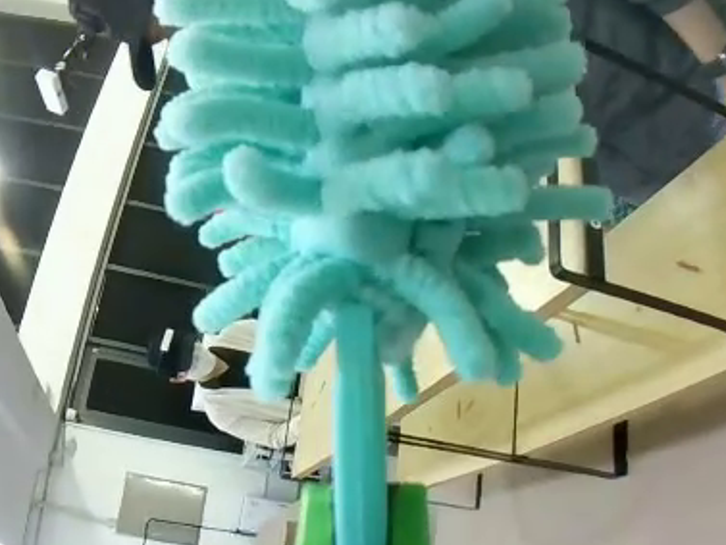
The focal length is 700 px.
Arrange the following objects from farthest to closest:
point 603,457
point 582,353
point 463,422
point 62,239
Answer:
point 62,239 → point 463,422 → point 603,457 → point 582,353

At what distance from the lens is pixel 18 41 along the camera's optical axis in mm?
4404

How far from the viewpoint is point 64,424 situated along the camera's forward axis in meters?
5.998

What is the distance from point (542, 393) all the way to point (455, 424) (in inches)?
9.55

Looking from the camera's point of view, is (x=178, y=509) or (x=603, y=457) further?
(x=178, y=509)

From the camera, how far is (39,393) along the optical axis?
5.408 meters

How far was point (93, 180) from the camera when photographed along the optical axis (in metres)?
5.889

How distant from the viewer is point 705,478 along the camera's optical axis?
66.7 centimetres

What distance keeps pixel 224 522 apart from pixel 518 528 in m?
5.666

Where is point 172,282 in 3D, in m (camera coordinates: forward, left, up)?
(6.634, 1.859, -0.075)

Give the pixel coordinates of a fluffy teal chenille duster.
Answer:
[355, 118]

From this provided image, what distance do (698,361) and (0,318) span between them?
4.362 meters

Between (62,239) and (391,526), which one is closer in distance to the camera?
(391,526)

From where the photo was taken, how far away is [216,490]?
621.5 cm

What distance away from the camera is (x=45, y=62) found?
4.680m

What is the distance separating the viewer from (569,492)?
91.3 cm

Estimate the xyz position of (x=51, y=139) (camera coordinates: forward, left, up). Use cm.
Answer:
(533.9, 257.5, 114.9)

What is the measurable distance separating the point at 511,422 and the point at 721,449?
25.6 centimetres
